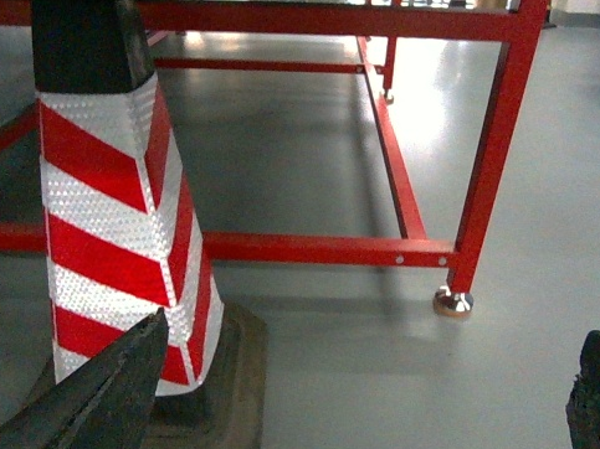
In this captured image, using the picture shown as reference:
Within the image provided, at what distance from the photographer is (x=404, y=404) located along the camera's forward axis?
79.3cm

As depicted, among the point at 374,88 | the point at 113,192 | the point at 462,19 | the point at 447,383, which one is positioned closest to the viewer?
the point at 113,192

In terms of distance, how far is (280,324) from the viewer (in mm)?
939

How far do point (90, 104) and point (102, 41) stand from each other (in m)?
0.065

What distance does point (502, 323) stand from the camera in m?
0.948

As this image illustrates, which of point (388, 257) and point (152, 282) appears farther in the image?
point (388, 257)

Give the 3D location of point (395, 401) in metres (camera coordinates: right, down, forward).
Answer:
(0.154, 0.285, 0.798)

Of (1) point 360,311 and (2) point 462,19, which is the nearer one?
(2) point 462,19

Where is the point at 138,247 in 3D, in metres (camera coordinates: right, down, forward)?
(-0.186, 0.027, 0.577)

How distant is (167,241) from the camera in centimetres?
59.0

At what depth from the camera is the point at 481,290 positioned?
1.026 meters

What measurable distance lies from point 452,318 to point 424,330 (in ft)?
0.234

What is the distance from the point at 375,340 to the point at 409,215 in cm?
26.6

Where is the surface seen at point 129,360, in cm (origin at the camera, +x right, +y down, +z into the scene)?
(-2.9, 2.4, 8.7)

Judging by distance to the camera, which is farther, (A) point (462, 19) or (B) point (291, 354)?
(B) point (291, 354)

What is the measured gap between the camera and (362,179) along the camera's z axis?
4.702ft

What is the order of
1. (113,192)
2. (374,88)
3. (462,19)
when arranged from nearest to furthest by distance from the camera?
(113,192) < (462,19) < (374,88)

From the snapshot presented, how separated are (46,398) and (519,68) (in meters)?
0.770

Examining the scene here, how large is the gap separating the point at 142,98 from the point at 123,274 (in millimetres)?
207

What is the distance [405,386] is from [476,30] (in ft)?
1.848

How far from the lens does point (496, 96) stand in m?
0.742

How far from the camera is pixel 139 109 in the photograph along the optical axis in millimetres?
529

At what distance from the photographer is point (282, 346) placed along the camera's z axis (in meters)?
0.890
